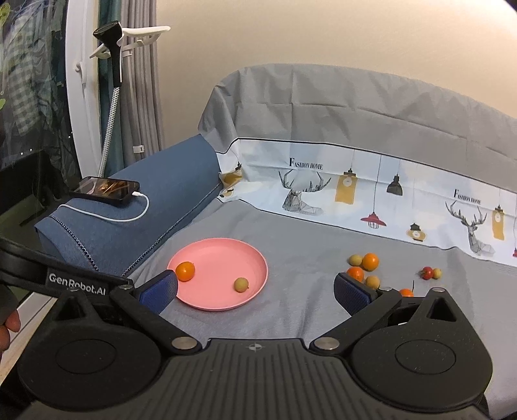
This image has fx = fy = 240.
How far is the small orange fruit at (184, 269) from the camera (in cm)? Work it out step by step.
True size ≈ 3.7 cm
Opposite edges: (182, 262), (189, 280)
Size in the image = √((189 − 182)² + (280 − 262)²) = 19 px
Distance = focal length × true size / size in the image = 240 × 3.7 / 19 = 46.7 cm
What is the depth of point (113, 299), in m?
0.076
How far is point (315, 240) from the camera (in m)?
0.570
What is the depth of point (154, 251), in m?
0.484
